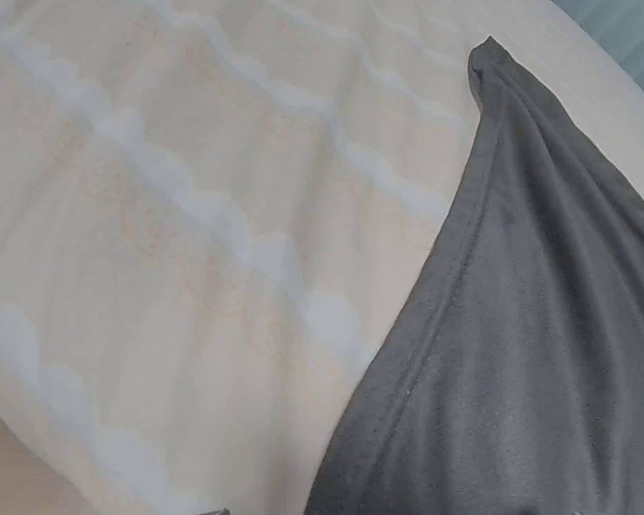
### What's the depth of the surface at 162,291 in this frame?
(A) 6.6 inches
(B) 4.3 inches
B

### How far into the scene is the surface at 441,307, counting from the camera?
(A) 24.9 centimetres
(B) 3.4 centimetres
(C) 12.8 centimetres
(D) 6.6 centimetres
C

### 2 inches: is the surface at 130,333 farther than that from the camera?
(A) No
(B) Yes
B

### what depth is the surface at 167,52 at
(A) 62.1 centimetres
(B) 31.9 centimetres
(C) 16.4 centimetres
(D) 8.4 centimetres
C

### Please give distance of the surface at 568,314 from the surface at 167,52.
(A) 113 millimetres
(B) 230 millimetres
B

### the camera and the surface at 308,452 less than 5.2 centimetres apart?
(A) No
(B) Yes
A

